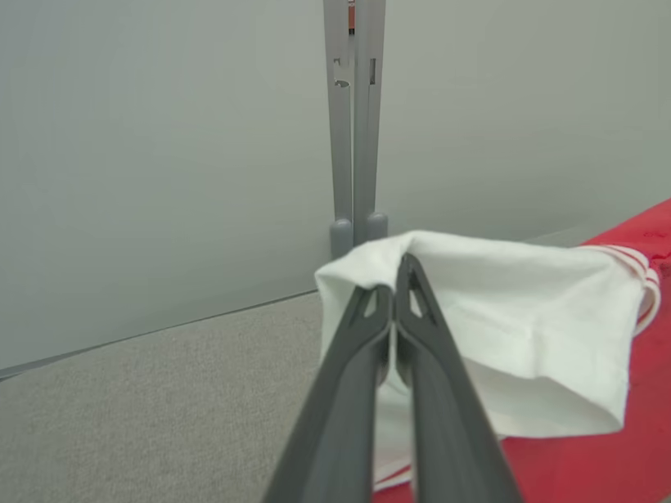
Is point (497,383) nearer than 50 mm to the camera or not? No.
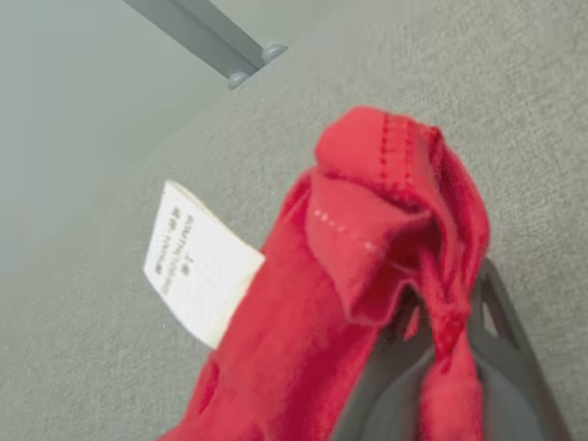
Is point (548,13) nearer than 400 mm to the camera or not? Yes.
